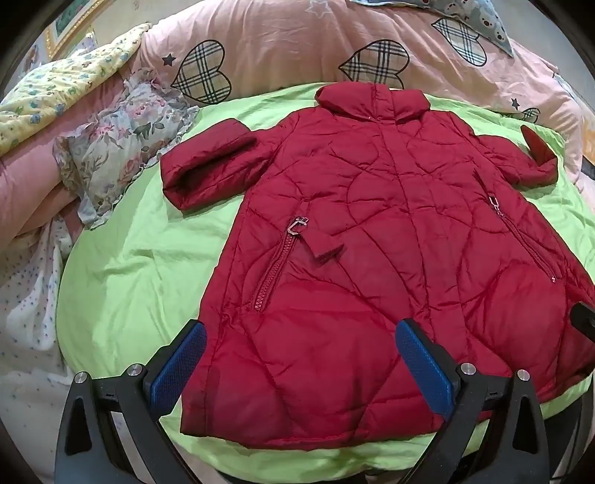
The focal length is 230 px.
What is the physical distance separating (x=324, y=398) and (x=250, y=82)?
2.261 feet

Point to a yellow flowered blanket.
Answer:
(56, 86)

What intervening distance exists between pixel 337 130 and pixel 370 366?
388 millimetres

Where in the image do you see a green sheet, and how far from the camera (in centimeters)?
[141, 261], 31.9 centimeters

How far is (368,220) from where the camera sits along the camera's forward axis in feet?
0.911

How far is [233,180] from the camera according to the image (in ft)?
1.158

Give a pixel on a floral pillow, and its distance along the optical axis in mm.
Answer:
[119,149], 377 mm

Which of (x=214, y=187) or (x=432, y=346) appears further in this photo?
(x=214, y=187)

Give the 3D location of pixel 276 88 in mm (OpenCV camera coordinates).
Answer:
(-66, -445, 515)

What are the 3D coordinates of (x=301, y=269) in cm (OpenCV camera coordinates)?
(0.1, 1.9, 24.6)

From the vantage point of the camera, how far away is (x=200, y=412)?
0.129 m

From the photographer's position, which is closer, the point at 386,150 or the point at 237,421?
the point at 237,421

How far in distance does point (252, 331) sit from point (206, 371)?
0.173 feet

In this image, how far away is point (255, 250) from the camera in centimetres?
25.7

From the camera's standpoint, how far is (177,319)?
264 mm

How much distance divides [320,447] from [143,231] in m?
0.432

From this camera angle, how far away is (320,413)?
14.1cm

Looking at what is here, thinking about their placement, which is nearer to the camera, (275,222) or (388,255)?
(388,255)

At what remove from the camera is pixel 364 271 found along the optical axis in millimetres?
239

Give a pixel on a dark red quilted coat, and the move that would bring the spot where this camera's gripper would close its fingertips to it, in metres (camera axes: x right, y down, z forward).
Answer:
(372, 231), offset (0.086, -0.059, 0.136)

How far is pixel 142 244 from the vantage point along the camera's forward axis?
338 mm
